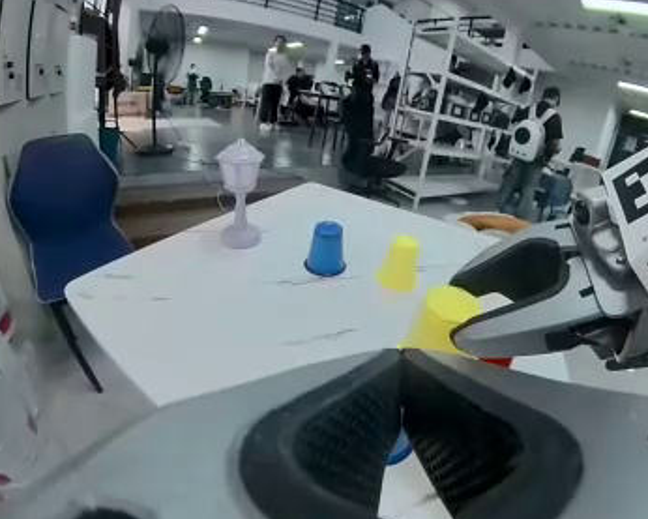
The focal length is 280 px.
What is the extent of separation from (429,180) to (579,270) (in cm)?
351.6

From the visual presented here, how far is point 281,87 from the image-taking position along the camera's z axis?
420.0 centimetres

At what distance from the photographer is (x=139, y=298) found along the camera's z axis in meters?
0.40

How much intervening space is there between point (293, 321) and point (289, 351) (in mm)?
53

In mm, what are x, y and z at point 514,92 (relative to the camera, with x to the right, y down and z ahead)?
(2369, -2130, 2670)

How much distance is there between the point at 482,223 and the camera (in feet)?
6.17

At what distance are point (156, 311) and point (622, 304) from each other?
480 millimetres

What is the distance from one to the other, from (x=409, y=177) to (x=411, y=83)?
109.5cm

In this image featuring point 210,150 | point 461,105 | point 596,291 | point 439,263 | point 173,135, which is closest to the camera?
point 596,291

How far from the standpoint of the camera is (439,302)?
194 millimetres

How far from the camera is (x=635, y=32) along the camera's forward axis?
4.594 ft

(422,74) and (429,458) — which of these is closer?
(429,458)

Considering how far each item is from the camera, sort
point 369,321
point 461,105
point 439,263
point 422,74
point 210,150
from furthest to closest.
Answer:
point 210,150 → point 461,105 → point 422,74 → point 439,263 → point 369,321

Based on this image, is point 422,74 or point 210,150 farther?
point 210,150

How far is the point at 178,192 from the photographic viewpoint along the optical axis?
2166 mm

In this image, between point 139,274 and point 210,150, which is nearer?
point 139,274

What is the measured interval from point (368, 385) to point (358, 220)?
618 mm

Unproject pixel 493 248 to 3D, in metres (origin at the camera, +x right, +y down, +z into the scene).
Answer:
(0.145, -0.006, 0.215)

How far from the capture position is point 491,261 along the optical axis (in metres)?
0.20

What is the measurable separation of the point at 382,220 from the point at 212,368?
518 millimetres

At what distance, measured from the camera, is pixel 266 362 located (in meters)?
0.34

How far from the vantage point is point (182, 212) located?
2.08 metres

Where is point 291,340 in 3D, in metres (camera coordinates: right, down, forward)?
(-0.043, 0.103, 0.370)
